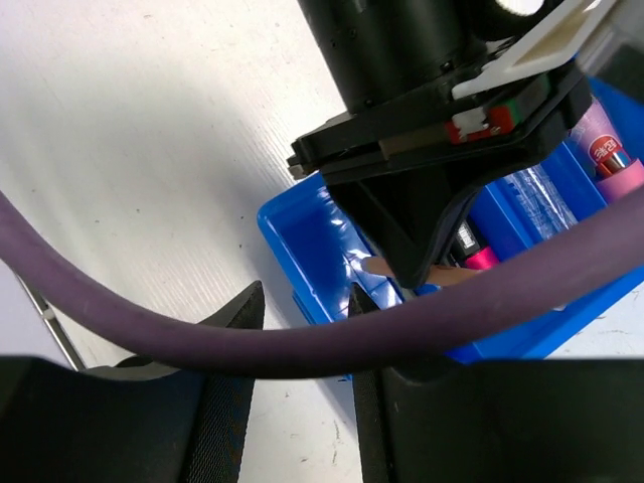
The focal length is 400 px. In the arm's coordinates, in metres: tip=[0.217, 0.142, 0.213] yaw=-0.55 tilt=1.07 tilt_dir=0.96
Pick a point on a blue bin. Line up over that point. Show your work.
Blue bin: at (314, 240)
Going straight down, the gripper lands at: (289, 305)
Error right in the image ≈ 0.021 m
Error up in the image ≈ 0.057 m
Image right, in the arm's axes = (cos(yaw), sin(yaw)) = (cos(-0.55), sin(-0.55)) = (0.853, -0.523)
Image up, in the arm's axes = (-sin(yaw), cos(yaw)) = (0.523, 0.853)
Move = error right · image right + error up · image up = 0.021 · (0.853, -0.523) + 0.057 · (0.523, 0.853) = (0.048, 0.038) m
Goal = tip + move = (0.217, 0.142) + (0.048, 0.038) = (0.265, 0.180) m
Length of the move = √(0.048² + 0.038²) = 0.061 m
Already lined up (within 0.02 m)? 0.061 ≥ 0.02, so no
